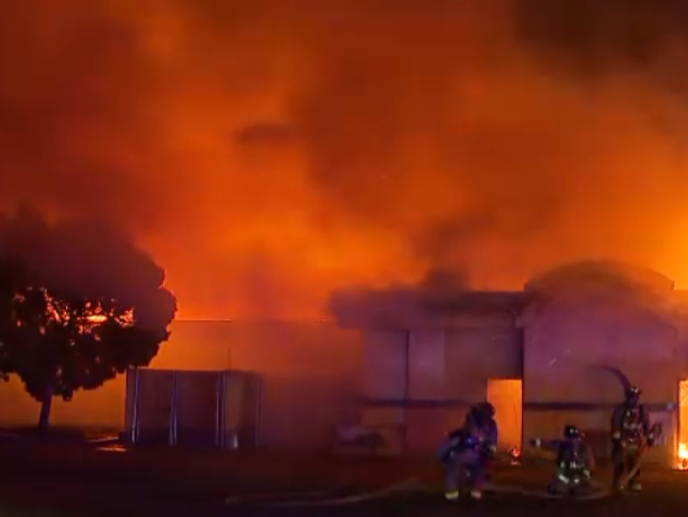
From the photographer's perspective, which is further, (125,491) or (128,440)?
(128,440)

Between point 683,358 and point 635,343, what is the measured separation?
985 mm

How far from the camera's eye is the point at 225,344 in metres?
30.0

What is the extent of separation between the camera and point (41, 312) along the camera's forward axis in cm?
2301

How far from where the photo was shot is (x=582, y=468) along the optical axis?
1358 cm

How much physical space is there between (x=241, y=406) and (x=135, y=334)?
3.18 meters

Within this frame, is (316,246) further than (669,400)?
Yes

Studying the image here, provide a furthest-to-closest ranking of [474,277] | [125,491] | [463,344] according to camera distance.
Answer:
1. [474,277]
2. [463,344]
3. [125,491]

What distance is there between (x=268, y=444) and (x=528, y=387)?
618 cm

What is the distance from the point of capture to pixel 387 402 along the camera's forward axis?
20.6m

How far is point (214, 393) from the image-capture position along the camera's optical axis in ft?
72.5

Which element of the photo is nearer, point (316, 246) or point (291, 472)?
point (291, 472)

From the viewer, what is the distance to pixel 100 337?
23.3 metres

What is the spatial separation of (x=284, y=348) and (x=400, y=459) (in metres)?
7.80

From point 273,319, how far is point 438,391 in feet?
30.2

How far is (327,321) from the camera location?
987 inches

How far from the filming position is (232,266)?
3325 cm

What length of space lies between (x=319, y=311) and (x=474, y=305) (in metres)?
8.85

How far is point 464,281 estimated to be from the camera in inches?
1077

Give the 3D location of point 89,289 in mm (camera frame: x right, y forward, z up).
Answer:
(-5685, 23216, -697)

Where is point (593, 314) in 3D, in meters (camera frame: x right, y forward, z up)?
(4.84, 19.43, -1.08)

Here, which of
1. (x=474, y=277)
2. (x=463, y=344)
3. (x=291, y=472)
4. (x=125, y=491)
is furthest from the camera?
(x=474, y=277)

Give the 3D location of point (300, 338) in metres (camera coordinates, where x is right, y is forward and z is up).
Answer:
(-1.13, 26.52, -2.09)
